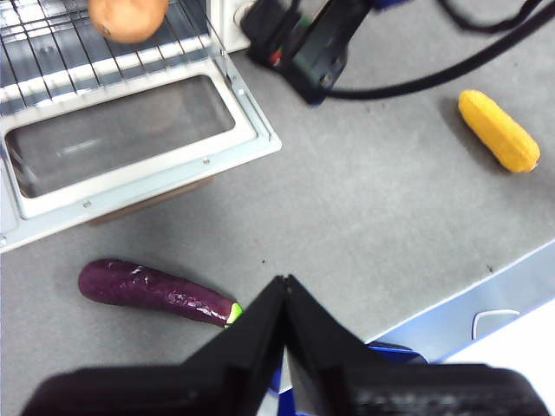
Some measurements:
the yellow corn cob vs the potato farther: the yellow corn cob
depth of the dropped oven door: 47.0 centimetres
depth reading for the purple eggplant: 37.3 centimetres
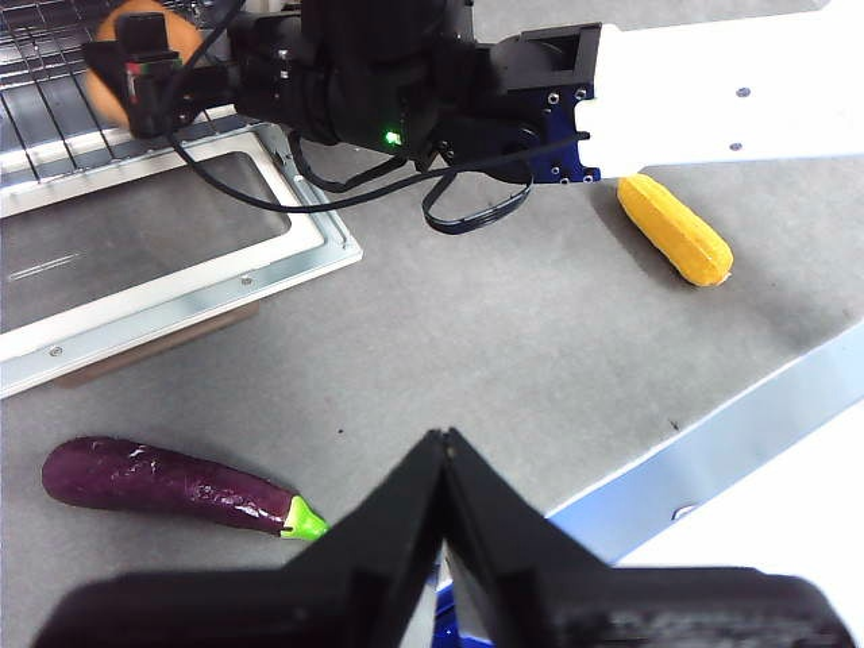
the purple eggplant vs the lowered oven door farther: the lowered oven door
